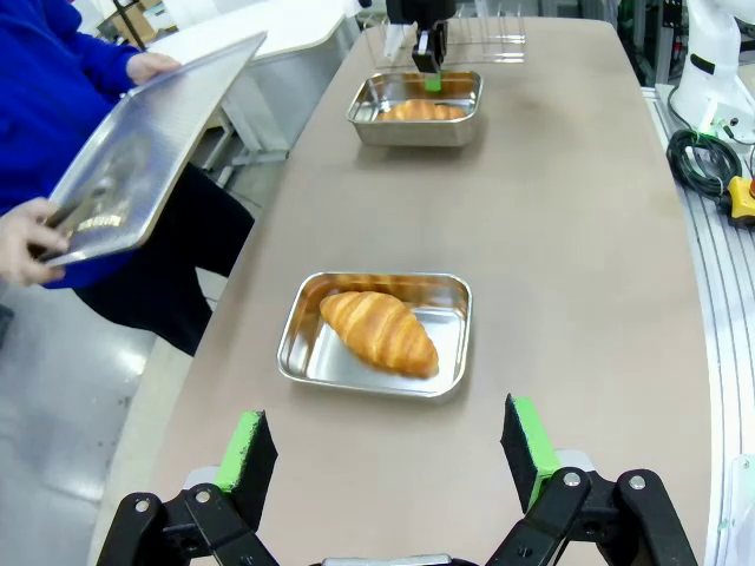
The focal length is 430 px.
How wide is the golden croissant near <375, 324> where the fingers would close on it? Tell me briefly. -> Somewhere near 70 millimetres.
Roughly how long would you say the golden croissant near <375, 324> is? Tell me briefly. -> close to 125 millimetres
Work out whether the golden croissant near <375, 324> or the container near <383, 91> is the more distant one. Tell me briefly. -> the container
